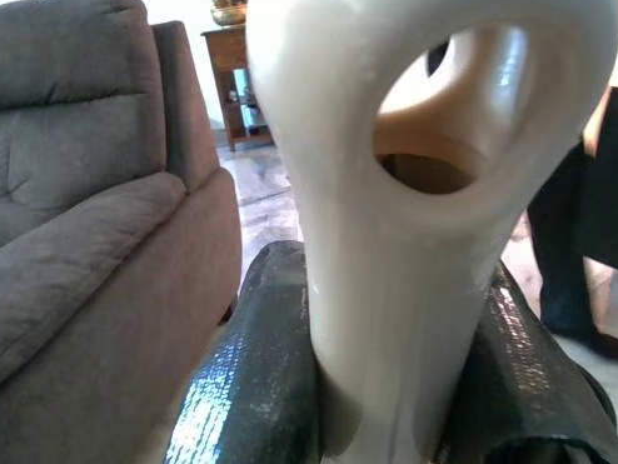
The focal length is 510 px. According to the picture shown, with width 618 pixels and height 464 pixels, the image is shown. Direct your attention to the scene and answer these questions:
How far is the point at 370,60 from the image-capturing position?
6.0cm

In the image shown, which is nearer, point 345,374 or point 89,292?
point 345,374

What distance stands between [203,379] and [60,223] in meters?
0.96

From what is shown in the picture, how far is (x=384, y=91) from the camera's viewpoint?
2.45 inches

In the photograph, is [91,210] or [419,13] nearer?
[419,13]

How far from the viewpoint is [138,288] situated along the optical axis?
3.057 feet

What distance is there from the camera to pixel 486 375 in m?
0.06

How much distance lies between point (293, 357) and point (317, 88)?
0.108 ft

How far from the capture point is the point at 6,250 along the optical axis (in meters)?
0.88

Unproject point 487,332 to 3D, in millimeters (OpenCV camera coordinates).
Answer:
(25, 14, 69)

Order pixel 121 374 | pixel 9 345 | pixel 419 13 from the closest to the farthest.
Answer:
pixel 419 13, pixel 9 345, pixel 121 374

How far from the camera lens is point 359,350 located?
0.06 metres

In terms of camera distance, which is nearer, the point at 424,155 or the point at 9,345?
the point at 424,155

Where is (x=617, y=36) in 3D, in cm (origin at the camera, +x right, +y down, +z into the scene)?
(4.0, -2.5, 6.4)

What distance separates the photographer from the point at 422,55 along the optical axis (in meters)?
0.06

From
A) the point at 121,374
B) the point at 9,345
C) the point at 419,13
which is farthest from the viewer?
the point at 121,374

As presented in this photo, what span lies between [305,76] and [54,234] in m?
0.94

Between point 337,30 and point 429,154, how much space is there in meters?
0.02

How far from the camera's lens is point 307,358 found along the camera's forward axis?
0.208 feet

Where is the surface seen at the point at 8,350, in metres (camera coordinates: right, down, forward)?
(-0.392, 0.155, 0.689)

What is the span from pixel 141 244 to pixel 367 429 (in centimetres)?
94.4

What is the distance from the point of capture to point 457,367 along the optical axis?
64mm
